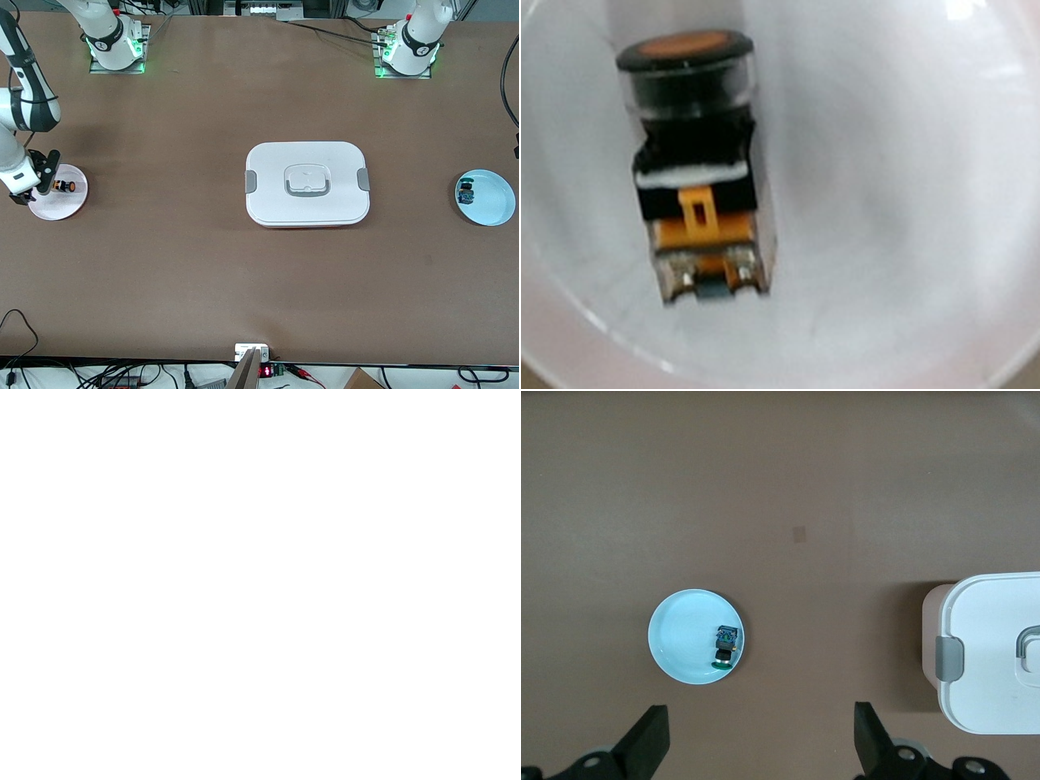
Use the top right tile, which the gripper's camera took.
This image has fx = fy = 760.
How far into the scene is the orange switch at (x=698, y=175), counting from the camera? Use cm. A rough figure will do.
about 19 cm
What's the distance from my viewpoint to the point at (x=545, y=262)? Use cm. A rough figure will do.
about 24 cm
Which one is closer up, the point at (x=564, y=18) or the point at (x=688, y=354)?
the point at (x=564, y=18)
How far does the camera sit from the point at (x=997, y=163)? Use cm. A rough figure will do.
about 22 cm
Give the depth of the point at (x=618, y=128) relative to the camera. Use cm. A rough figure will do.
about 22 cm
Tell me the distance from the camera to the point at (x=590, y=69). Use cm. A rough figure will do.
about 21 cm
